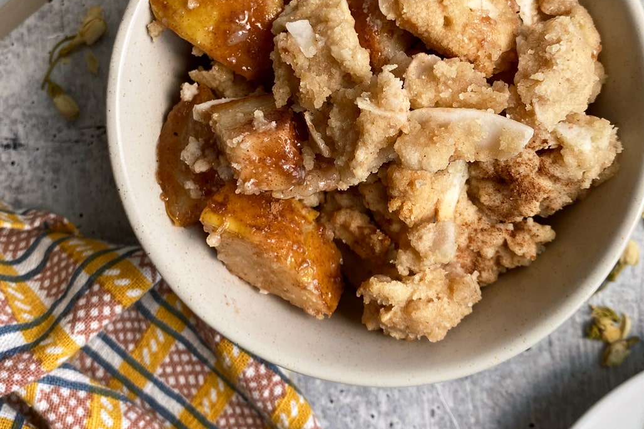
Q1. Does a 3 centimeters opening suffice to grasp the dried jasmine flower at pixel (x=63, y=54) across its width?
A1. yes

